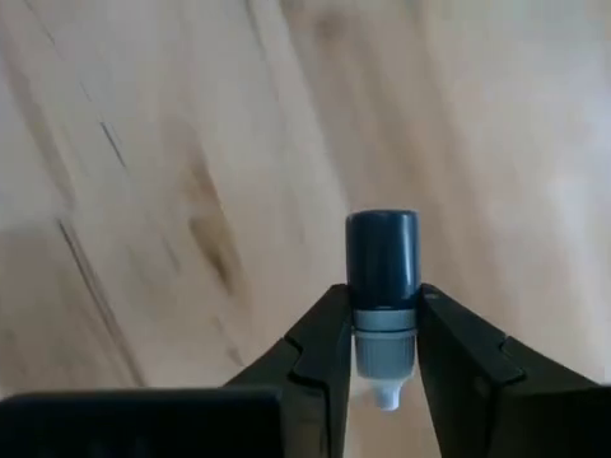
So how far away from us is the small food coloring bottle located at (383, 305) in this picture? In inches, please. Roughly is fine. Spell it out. Four inches
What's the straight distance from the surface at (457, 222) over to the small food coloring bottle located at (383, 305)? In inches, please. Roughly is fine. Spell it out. Three inches
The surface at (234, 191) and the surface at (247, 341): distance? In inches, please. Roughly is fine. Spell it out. Two inches
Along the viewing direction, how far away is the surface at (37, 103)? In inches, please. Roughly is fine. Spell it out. Five inches
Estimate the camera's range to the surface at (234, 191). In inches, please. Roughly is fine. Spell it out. Six inches
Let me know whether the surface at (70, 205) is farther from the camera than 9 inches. No
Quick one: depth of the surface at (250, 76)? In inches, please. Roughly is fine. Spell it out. Six inches
